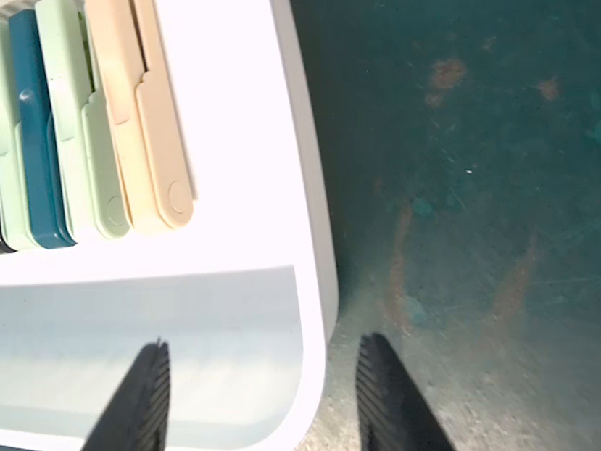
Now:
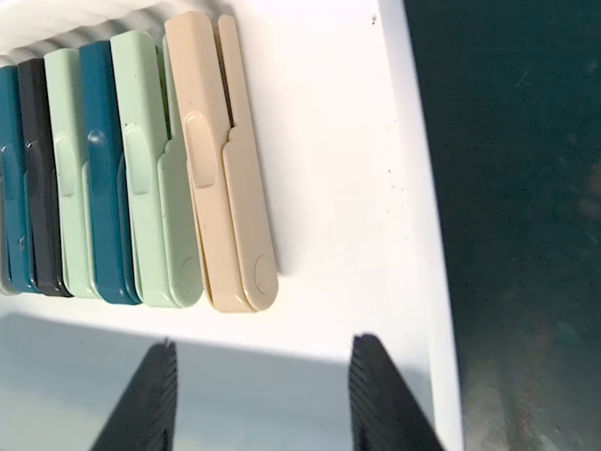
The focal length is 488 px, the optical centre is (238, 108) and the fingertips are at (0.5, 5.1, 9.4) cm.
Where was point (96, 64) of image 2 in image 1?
[23, 30]
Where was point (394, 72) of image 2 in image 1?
out of view
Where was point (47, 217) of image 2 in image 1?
out of view
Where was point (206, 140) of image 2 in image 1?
[121, 81]
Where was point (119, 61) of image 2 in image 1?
[43, 23]
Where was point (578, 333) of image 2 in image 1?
[431, 204]
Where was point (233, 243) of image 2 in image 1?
[148, 169]
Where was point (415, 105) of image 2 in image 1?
[291, 29]
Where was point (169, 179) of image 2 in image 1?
[92, 124]
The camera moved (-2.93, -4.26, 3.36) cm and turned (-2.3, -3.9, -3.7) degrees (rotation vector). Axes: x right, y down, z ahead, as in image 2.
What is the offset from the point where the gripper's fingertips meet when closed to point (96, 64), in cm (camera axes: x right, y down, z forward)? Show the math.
Match in image 1: (23, 30)
Lens distortion: small
Corrected for the turn = (23, 30) rotated by (2.3, 3.9, 3.7) degrees = (66, 0)
Parallax in y = 0 - 64 = -64 px
Pixels from centre = 0 - 108 = -108 px
Depth = (focal length · move down - pixels from centre · move ahead) / parallax = (488 · (-4.26) - (-108) · 3.36) / (-64) = (-2078.88 - (-362.88)) / (-64) = -1716 / (-64) = 26.8 cm
Right of the camera = (x - centre x) · depth / focal length = (96 - 238) · 26.8 / 488 = -7.8 cm
Down from the camera = (y - centre y) · depth / focal length = (64 - 108) · 26.8 / 488 = -2.4 cm
From the fingertips = (right, down, depth) - fingertips = (-7.8, -2.4, 26.8) - (0.5, 5.1, 9.4) = (-8.3, -7.5, 17.4) cm
Between the fingers? no
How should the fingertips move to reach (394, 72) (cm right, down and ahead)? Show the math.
Match in image 1: out of view, so can't triangulate
Depth ≈ 16.0 cm
Right of the camera = (x - centre x) · depth / focal length = (394 - 238) · 16.0 / 488 = 5.1 cm
Down from the camera = (y - centre y) · depth / focal length = (72 - 108) · 16.0 / 488 = -1.2 cm
From the fingertips = (right, down, depth) - fingertips = (5.1, -1.2, 16.0) - (0.5, 5.1, 9.4) = (4.6, -6.3, 6.6) cm
Between the fingers? no
